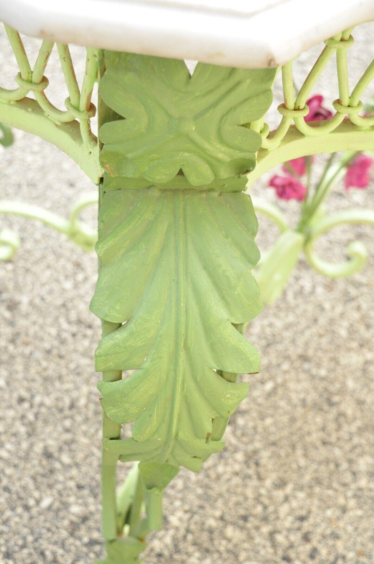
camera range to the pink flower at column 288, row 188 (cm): 101.2
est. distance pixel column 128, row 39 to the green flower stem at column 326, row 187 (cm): 44.4
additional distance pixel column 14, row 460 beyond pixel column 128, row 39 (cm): 40.3
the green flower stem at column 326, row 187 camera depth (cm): 99.6
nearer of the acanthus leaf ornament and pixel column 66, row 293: acanthus leaf ornament
